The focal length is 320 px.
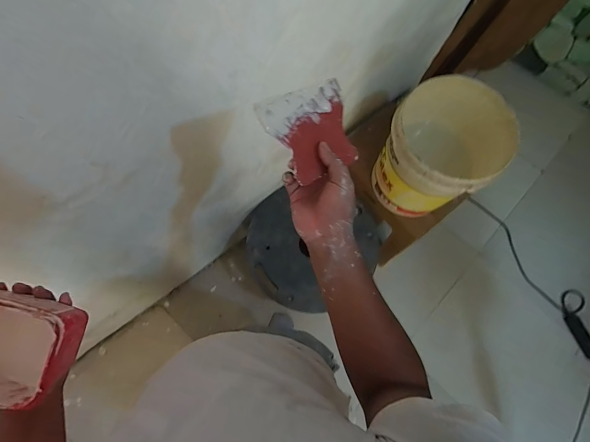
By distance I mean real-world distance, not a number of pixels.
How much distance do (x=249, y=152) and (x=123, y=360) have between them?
1.13 metres

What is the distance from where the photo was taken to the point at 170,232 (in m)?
0.95

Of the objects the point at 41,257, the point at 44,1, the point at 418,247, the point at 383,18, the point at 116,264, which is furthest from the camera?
the point at 418,247

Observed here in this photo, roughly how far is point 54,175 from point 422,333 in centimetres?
156.0

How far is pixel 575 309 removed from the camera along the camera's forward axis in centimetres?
155.3

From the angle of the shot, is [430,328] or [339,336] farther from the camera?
[430,328]

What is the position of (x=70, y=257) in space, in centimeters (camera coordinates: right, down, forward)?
(-50.1, 8.0, 71.9)

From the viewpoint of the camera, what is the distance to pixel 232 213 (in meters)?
1.19

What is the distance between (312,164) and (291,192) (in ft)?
0.17

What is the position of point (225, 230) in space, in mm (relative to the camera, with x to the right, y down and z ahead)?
(-274, 36, 1270)

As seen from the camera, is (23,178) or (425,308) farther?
(425,308)

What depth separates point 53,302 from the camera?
41.3 centimetres

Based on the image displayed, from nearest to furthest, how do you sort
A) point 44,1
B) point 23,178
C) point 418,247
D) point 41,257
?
1. point 44,1
2. point 23,178
3. point 41,257
4. point 418,247

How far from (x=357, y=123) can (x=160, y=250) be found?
85.3 centimetres

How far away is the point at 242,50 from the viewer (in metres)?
0.56

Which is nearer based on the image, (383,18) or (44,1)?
(44,1)

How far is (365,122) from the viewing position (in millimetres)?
1274

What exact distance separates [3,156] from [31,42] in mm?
180

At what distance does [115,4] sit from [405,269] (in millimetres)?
1709

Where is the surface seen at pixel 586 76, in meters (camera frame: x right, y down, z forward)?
(1.454, -0.720, 1.606)

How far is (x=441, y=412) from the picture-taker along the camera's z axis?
10.50 inches

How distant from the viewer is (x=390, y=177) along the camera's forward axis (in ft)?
3.28

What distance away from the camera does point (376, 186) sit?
1123 mm
